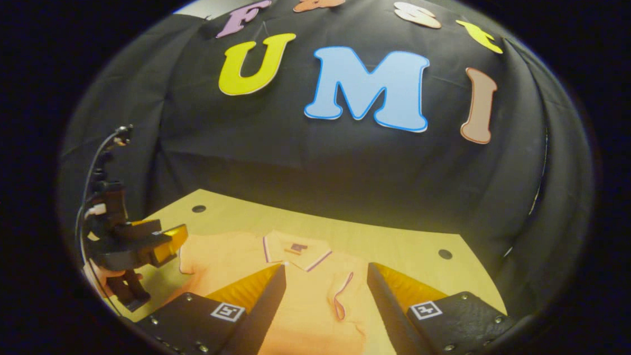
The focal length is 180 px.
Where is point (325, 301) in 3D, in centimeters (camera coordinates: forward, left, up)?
(26.5, -1.6, -26.8)

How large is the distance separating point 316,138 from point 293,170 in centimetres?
13.6

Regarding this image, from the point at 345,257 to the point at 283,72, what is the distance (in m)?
0.647

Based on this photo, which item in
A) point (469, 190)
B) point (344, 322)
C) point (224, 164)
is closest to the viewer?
point (344, 322)

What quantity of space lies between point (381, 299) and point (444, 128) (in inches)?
21.01

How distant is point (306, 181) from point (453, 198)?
511 millimetres

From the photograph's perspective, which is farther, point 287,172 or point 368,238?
point 287,172

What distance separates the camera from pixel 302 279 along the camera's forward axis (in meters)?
0.319

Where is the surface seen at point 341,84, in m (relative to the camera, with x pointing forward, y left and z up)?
(0.454, -0.070, 0.309)

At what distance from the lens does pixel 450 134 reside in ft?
1.342

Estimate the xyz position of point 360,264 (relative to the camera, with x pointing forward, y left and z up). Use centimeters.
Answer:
(37.0, -10.6, -23.4)

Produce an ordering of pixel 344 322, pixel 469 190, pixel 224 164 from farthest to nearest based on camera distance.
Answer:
pixel 224 164
pixel 469 190
pixel 344 322

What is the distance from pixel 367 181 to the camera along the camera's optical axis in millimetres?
525

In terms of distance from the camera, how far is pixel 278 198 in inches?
24.15

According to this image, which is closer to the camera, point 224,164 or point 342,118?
point 342,118

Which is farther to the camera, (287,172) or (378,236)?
(287,172)

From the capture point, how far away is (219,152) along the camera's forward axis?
598 millimetres

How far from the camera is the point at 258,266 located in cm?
33.8

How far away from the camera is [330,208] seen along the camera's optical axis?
1.914 feet

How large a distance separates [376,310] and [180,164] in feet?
3.129

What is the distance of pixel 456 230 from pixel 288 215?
652 mm

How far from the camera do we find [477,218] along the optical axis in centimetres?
44.1

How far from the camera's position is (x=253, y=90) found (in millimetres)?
508
